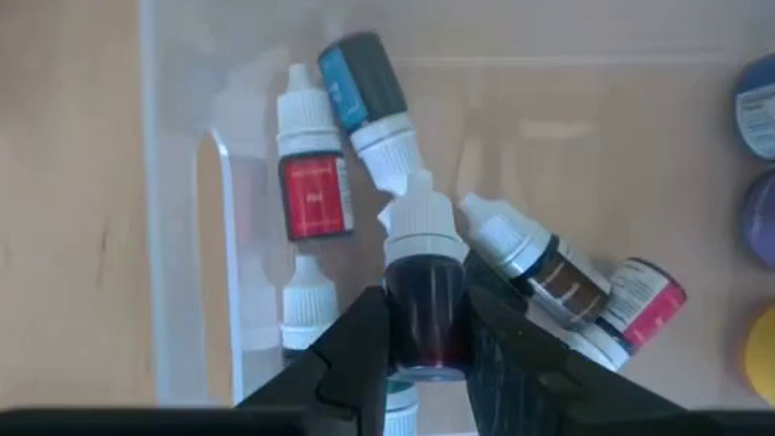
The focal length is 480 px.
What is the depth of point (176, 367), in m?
0.141
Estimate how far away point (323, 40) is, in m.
0.142
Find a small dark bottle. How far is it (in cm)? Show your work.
Location: (424, 247)
Edge pixels: (385, 277), (464, 275)
Span in pixels = √((464 - 385)² + (277 - 275)²) = 79 px
Physical span ≈ 1.7 cm
Distance = focal length · physical span / span in pixels = 480 · 1.7 / 79 = 10.3 cm
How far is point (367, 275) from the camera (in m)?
0.143
